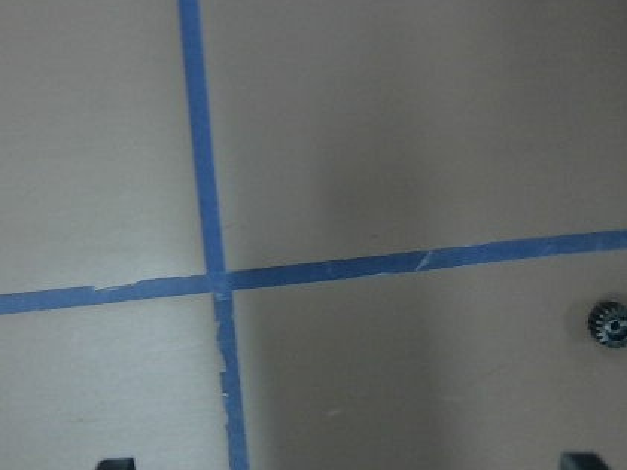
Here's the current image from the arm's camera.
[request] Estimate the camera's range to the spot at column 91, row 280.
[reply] 347 mm.
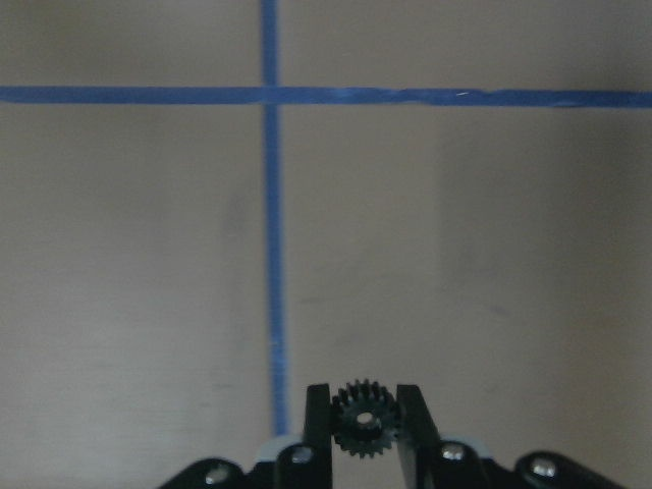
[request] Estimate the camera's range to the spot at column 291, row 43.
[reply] 266 mm.
